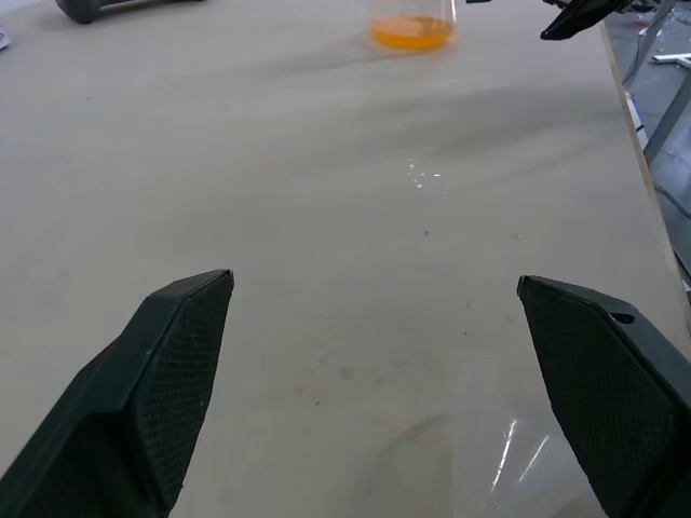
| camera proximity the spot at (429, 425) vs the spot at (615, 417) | spot at (615, 417) |
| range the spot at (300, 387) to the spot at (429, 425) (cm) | 5.1 |
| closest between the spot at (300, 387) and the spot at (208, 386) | spot at (208, 386) |
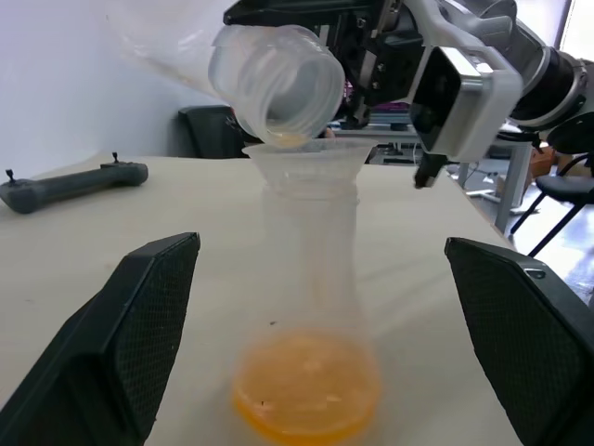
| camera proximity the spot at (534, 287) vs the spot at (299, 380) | spot at (534, 287) |
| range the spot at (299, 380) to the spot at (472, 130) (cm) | 17.1 |
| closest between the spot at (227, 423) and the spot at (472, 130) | spot at (472, 130) |
